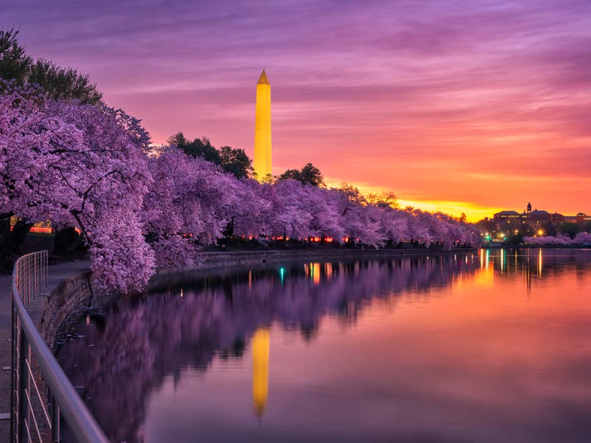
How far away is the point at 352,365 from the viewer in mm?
20136

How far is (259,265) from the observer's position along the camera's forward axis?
6521 centimetres

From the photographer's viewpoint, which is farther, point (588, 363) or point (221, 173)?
point (221, 173)

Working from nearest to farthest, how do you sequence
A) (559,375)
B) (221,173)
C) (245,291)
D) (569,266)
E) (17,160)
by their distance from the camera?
(559,375), (17,160), (245,291), (221,173), (569,266)

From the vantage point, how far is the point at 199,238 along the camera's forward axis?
56984mm

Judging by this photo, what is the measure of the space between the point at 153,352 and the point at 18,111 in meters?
13.0

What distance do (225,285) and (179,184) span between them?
29.1ft

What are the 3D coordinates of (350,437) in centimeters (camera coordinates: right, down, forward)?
(106, 413, 1309)

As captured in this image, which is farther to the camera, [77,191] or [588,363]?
[77,191]

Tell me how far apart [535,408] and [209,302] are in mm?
21003

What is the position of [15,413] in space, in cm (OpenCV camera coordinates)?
(-253, 174, 613)

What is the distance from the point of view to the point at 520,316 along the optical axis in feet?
106

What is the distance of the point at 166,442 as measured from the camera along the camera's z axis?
12.5 m

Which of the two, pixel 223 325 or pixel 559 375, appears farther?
pixel 223 325

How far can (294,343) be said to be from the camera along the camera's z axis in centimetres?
2394

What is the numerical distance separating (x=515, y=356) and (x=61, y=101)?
27.6m

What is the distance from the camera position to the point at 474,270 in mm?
68639

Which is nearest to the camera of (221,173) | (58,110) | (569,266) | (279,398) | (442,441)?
(442,441)

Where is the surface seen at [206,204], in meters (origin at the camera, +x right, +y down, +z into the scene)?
(-6.37, -1.19, 48.63)

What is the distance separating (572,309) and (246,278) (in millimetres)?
22477

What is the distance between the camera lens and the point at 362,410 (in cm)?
1505

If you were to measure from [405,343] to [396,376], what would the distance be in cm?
572

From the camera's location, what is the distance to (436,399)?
16.0m
